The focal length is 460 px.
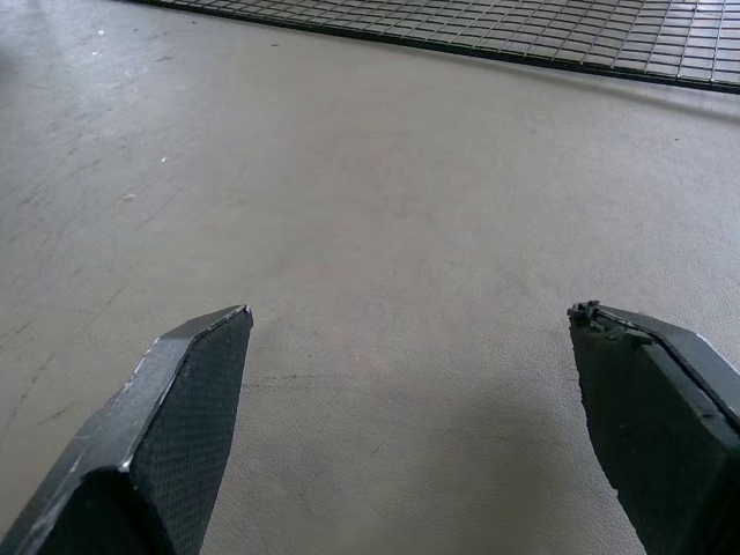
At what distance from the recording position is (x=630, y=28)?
23.0 centimetres

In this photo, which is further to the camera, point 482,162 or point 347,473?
point 482,162

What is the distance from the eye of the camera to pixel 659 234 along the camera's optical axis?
133mm

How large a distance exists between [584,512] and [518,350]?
0.120 ft

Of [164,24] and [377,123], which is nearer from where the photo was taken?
[377,123]

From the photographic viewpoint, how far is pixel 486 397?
0.100 meters

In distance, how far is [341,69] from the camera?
218mm

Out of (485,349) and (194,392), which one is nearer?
(194,392)

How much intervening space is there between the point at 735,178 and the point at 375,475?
0.154 meters

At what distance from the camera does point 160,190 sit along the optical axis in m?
0.158

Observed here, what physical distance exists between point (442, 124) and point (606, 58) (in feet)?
0.313

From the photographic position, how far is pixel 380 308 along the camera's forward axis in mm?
118

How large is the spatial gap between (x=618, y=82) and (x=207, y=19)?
0.232 metres

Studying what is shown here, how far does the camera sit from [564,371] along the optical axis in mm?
104

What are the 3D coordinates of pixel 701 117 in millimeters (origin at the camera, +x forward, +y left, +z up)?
(178, -133, 64)

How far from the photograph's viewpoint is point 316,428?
97 millimetres

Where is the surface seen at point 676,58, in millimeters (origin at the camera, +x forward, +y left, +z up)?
(206, -143, 101)

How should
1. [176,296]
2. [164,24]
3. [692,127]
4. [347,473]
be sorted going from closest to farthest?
[347,473] → [176,296] → [692,127] → [164,24]

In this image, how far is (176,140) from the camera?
18.1 centimetres

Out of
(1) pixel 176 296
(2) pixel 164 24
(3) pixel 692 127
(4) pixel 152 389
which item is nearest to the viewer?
(4) pixel 152 389

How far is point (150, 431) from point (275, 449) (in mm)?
39

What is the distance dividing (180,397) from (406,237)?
0.085 m

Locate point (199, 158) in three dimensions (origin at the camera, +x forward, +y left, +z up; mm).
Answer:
(170, 62, 45)
